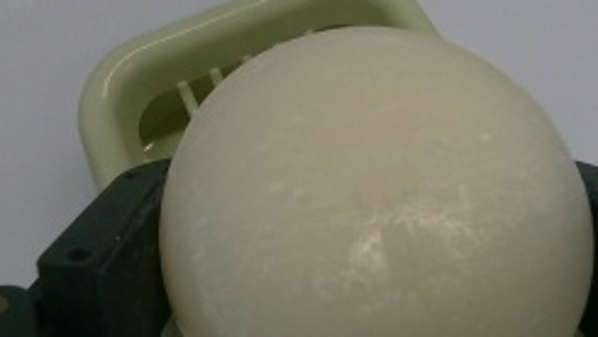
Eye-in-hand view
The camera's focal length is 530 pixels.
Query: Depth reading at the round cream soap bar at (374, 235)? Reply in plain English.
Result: In camera coordinates, the round cream soap bar at (374, 235) has a depth of 67 mm.
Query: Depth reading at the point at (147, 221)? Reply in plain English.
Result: In camera coordinates, the point at (147, 221) has a depth of 77 mm.
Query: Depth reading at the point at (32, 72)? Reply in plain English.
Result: In camera coordinates, the point at (32, 72) has a depth of 158 mm.
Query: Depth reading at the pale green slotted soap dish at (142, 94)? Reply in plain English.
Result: In camera coordinates, the pale green slotted soap dish at (142, 94) has a depth of 127 mm.
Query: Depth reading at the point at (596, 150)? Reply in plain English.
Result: In camera coordinates, the point at (596, 150) has a depth of 147 mm.
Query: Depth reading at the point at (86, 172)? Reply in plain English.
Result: In camera coordinates, the point at (86, 172) has a depth of 146 mm.
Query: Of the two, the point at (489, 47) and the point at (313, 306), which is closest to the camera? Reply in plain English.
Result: Looking at the point at (489, 47) and the point at (313, 306), what sits nearer the lens is the point at (313, 306).
